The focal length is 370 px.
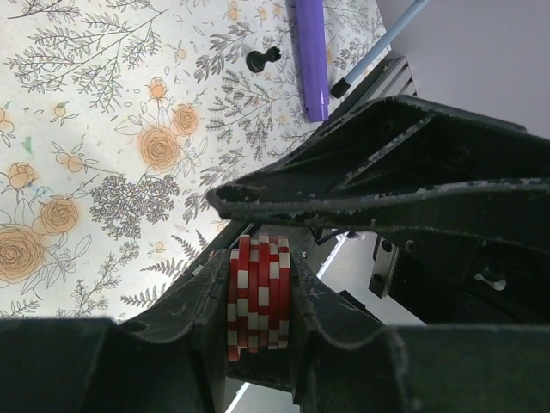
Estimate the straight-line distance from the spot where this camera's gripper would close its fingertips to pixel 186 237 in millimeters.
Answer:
230

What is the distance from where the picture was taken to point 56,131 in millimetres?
281

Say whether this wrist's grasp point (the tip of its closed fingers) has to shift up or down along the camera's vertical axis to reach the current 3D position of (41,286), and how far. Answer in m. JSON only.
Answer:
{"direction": "down", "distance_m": 0.041}

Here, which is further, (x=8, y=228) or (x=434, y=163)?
(x=8, y=228)

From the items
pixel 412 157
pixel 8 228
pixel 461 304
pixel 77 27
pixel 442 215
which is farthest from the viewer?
pixel 77 27

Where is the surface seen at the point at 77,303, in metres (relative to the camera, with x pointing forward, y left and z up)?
(0.291, 0.160, -0.078)

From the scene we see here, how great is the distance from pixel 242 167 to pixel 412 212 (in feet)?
1.069

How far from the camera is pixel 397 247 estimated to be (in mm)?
162

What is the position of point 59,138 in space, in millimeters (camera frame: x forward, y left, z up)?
(282, 168, 53)

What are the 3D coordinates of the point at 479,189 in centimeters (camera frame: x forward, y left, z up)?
(9.6, -5.3, 0.4)

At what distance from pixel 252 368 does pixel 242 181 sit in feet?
0.245

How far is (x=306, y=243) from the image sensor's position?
1.601 feet

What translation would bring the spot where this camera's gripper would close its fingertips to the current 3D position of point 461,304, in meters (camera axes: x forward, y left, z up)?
(0.000, -0.082, -0.019)

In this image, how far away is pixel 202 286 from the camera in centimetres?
10.1

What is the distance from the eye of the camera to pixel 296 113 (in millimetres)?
480

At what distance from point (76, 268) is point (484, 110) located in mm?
703

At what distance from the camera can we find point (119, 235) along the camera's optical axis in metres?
0.316

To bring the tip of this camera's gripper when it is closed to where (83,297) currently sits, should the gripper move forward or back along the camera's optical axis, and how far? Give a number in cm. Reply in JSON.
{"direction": "forward", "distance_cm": 14.6}

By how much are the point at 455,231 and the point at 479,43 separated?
650mm

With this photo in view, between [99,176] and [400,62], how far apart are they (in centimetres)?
58.7

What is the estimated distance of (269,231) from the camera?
439 mm

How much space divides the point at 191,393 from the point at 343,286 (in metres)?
0.506

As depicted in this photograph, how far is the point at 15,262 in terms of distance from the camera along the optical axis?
0.855 feet

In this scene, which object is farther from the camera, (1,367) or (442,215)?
(442,215)

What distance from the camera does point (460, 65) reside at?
0.656 meters

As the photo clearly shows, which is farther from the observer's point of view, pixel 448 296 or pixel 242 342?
pixel 448 296

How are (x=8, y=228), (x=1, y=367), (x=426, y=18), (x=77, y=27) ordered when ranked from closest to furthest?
(x=1, y=367)
(x=8, y=228)
(x=77, y=27)
(x=426, y=18)
